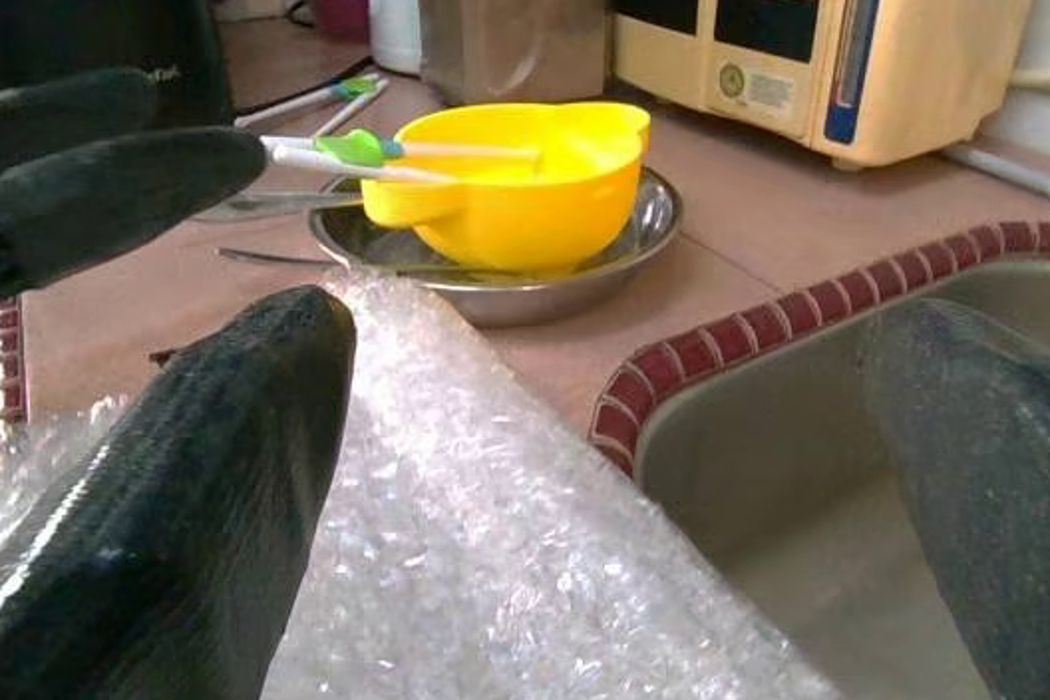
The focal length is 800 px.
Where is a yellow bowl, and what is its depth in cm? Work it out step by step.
Position in the image: (539, 215)
Edges: (365, 193), (635, 187)
Size in pixels = sqrt((635 - 365)^2 + (193 - 187)^2) = 270 px
Actual size: about 10.6 cm
Distance = focal length * actual size / size in pixels = 800 * 10.6 / 270 = 31.4 cm
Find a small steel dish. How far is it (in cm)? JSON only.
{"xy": [486, 299], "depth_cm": 30.9}
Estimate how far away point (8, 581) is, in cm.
5.4
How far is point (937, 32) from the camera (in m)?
0.396
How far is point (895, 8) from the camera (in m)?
0.380
